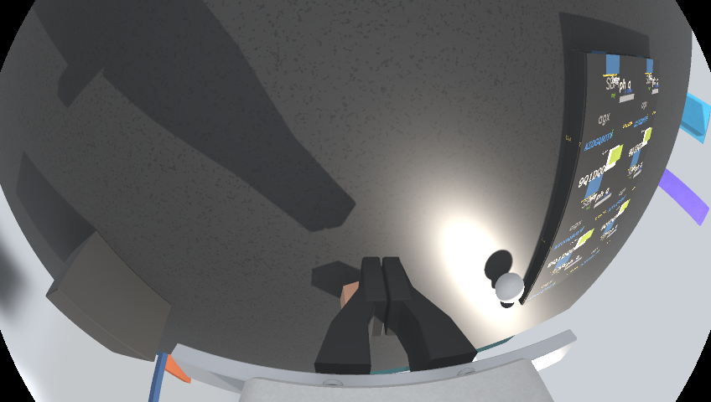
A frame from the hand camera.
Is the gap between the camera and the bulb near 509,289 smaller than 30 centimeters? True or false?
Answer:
true
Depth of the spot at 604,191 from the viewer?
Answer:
10.8 centimeters
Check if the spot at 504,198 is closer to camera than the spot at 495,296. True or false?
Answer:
true
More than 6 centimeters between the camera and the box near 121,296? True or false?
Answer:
true
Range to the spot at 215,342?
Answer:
17.3 centimeters
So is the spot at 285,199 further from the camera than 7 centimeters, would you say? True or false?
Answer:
true
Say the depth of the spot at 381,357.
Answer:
22.5 centimeters
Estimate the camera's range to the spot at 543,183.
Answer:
10.8 centimeters
